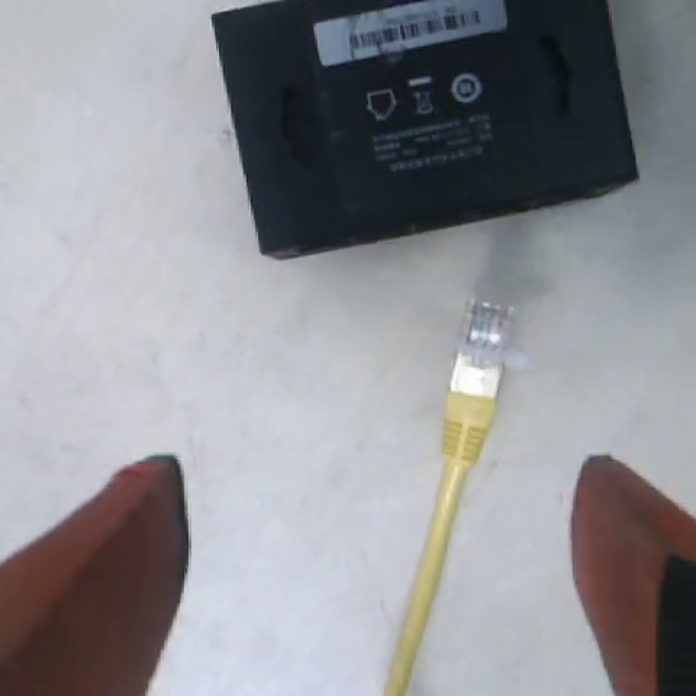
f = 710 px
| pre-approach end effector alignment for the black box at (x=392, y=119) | 0cm to the right / 6cm up |
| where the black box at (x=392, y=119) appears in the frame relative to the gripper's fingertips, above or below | above |
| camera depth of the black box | 15cm |
